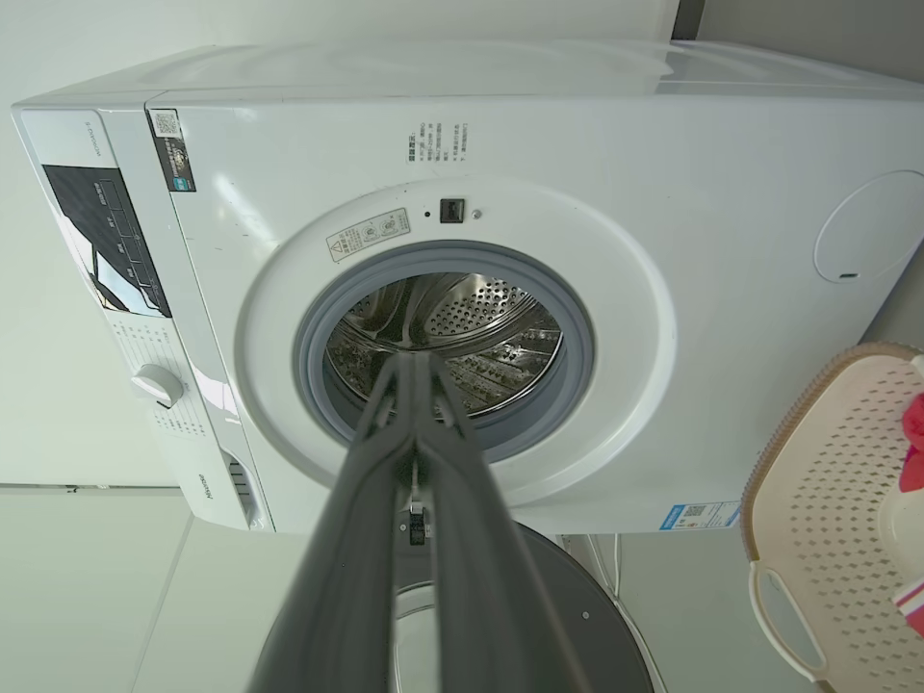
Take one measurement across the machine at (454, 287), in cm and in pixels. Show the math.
True size ≈ 81.3 cm
Edge pixels: (89, 287), (891, 287)
Apparent size = 891 - 89 = 802 px
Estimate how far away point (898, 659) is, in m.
0.408
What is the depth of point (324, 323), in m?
0.500
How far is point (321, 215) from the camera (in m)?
0.413
